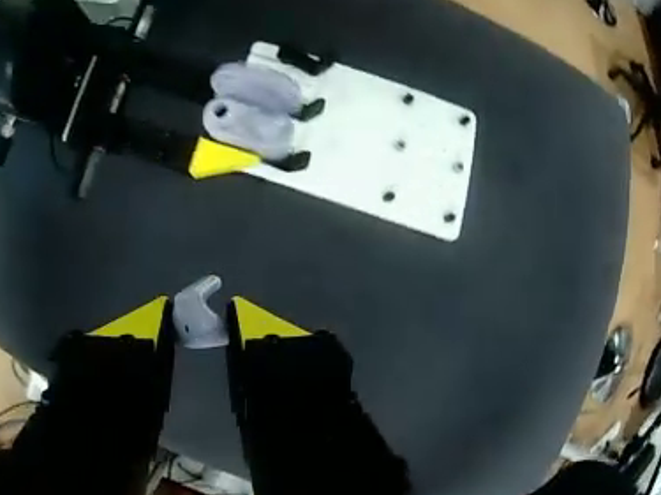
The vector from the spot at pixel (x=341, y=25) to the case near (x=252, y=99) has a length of 12.5 in.
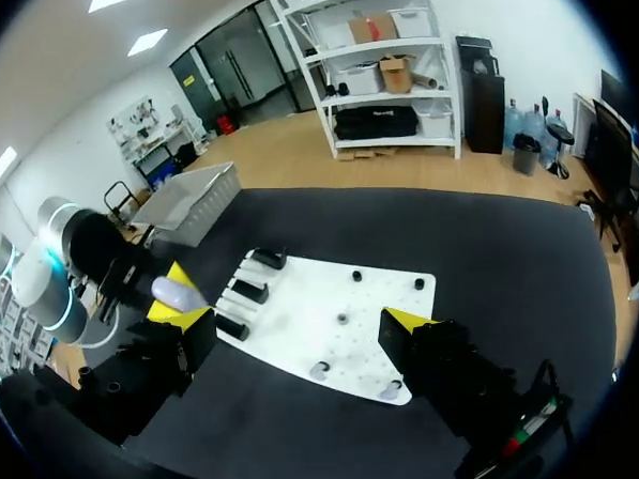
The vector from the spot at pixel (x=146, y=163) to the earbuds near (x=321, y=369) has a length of 181.6 in.
